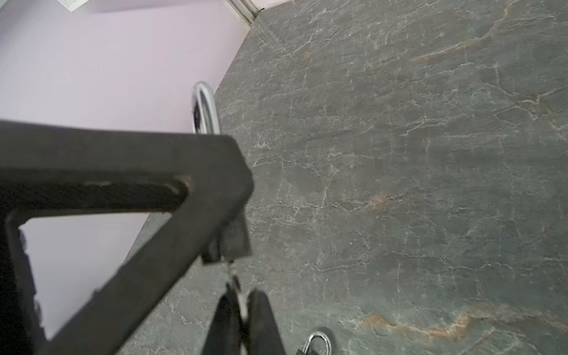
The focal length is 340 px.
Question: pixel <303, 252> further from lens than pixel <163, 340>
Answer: nope

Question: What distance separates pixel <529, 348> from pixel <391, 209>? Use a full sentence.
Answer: Going straight from pixel <529, 348> to pixel <391, 209> covers 0.128 m.

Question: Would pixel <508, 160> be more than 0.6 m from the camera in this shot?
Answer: nope

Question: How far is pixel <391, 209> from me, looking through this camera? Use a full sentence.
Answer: Along the camera's viewing axis, pixel <391, 209> is 0.349 m out.

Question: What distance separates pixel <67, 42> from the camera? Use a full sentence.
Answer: The estimated depth of pixel <67, 42> from the camera is 0.531 m.

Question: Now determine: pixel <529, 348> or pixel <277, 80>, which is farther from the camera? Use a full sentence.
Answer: Of pixel <529, 348> and pixel <277, 80>, the more remote from the camera is pixel <277, 80>.

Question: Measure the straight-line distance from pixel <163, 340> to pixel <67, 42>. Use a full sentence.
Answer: In the real scene, pixel <163, 340> and pixel <67, 42> are separated by 0.470 m, point to point.

